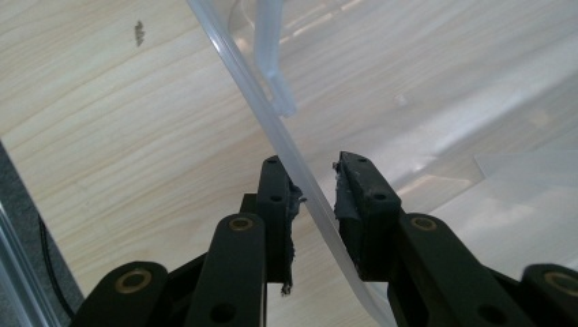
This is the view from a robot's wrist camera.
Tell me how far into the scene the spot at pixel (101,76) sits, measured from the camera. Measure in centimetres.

About 18.4 cm

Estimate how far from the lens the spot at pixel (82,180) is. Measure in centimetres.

About 18.4 cm

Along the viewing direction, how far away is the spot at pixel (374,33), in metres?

About 0.181 m

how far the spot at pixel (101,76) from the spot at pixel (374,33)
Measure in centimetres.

About 17.2 cm

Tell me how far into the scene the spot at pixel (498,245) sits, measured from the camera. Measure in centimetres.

About 18.2 cm

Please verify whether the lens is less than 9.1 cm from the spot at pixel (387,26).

Nope

